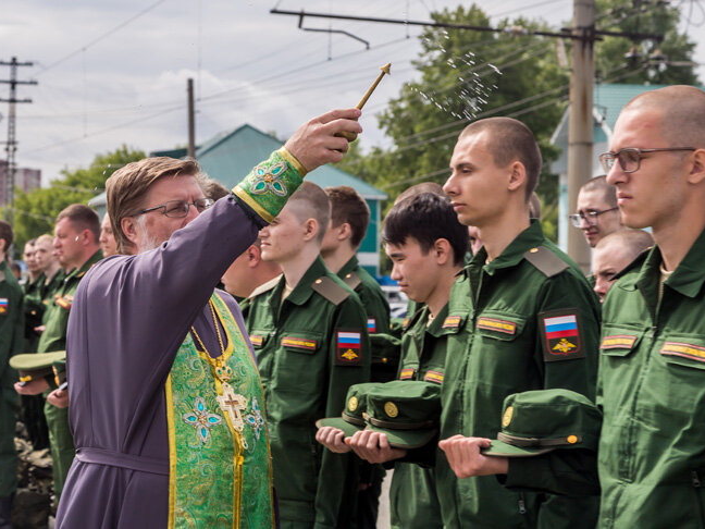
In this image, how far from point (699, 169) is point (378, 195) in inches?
1332

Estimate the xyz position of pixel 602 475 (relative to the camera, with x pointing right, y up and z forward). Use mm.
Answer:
(776, -655, 2724)

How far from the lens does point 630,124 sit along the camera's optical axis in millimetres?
2757

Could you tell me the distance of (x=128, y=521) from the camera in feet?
8.39

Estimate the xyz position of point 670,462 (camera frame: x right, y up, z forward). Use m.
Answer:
(0.90, -0.56, 2.48)

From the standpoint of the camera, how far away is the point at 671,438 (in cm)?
251

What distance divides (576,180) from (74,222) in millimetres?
7530

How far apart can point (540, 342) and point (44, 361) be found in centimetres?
346

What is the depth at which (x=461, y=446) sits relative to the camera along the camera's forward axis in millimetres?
2754

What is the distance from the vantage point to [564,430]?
2762mm

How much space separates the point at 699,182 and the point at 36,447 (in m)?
8.76

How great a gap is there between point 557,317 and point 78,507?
71.2 inches

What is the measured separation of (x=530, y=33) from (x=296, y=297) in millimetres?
8628

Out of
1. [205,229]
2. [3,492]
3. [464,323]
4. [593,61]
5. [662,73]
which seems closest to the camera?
[205,229]

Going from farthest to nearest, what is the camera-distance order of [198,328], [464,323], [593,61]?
1. [593,61]
2. [464,323]
3. [198,328]

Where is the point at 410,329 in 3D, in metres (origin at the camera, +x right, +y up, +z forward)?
(0.31, -0.34, 4.59)

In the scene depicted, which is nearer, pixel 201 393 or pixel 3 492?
pixel 201 393

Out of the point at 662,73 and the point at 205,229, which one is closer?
the point at 205,229

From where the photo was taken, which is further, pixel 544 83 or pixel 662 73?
pixel 662 73

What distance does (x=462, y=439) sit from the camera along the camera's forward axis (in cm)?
277

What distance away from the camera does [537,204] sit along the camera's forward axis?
233 inches

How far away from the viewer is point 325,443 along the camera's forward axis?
3.63 meters

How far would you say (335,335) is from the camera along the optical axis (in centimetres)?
462
